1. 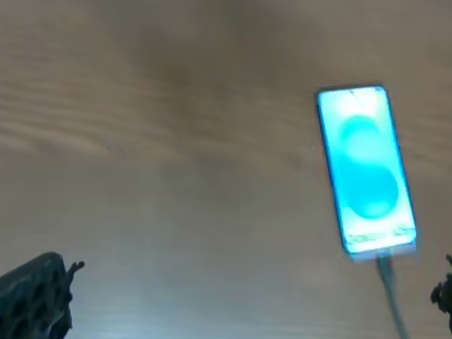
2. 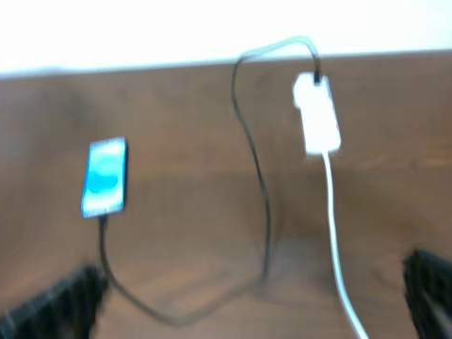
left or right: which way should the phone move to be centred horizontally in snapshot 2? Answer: Right.
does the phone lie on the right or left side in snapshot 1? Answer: Right.
